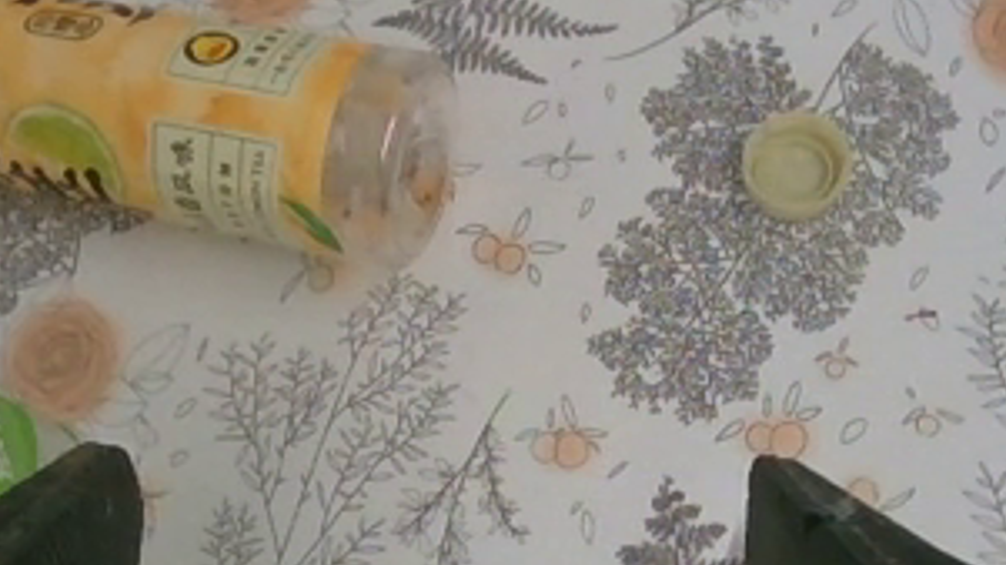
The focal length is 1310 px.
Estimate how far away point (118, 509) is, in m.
0.14
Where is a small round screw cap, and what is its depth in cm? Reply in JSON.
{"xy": [800, 158], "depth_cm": 38.4}
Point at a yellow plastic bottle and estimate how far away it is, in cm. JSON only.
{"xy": [152, 118], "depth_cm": 36.5}
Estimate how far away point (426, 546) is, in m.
0.37
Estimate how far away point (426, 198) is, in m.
0.39
